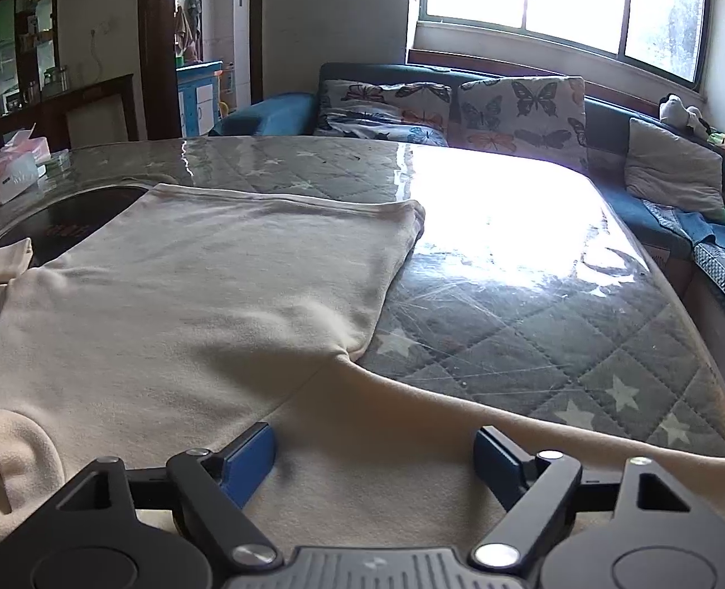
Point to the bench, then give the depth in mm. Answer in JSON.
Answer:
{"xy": [617, 191], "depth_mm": 1557}

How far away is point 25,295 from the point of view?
0.783 feet

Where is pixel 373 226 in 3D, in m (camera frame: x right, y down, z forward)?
(0.008, -0.054, 0.322)

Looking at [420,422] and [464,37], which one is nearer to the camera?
[420,422]

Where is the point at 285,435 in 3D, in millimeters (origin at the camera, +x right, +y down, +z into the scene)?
(-32, 57, 161)

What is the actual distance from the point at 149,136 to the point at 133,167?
231.7cm

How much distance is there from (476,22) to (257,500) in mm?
2929

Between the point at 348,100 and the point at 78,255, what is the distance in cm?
173.9

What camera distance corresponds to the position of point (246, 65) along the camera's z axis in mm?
3989

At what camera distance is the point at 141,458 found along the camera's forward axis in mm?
146

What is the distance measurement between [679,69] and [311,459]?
3335 mm

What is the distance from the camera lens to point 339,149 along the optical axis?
53.4 cm

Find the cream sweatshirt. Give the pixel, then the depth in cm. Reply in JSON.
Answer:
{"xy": [196, 304], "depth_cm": 23.8}

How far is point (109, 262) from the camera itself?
0.284 m

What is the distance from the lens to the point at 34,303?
237 mm

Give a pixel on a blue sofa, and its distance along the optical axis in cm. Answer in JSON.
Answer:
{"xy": [604, 120], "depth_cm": 166.3}

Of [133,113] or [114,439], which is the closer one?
[114,439]

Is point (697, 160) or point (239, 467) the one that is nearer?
point (239, 467)

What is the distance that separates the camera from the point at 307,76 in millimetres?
1992

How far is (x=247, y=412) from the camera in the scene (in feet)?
0.553
